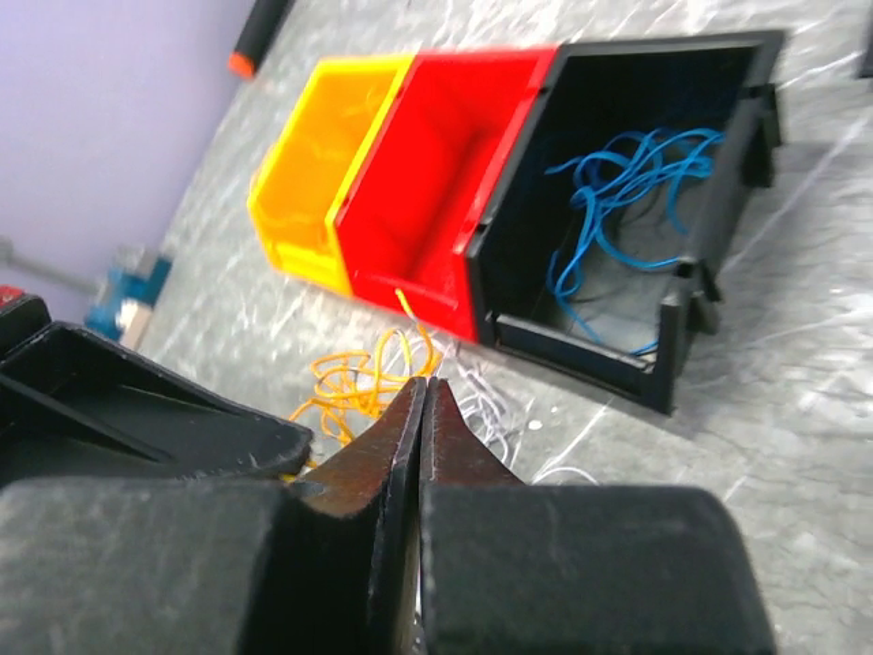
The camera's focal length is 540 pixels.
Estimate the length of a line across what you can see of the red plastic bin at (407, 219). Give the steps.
Real size ≈ 18.0 cm
Edge pixels: (397, 310), (469, 51)
Size in pixels = √((469 - 397)² + (310 - 51)²) = 269 px
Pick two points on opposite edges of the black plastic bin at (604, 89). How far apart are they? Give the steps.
Real size ≈ 18.1 cm
Edge pixels: (561, 368), (689, 37)
Size in pixels = √((689 - 561)² + (368 - 37)²) = 355 px
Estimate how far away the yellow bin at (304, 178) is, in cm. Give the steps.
Real size ≈ 18.2 cm
Edge pixels: (292, 273), (348, 58)
Size in pixels = √((348 - 292)² + (273 - 58)²) = 222 px
Depth = focal length × real size / size in pixels = 540 × 18.2 / 222 = 44.3 cm
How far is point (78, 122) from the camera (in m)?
0.63
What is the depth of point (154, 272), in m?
0.64
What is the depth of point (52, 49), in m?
0.60
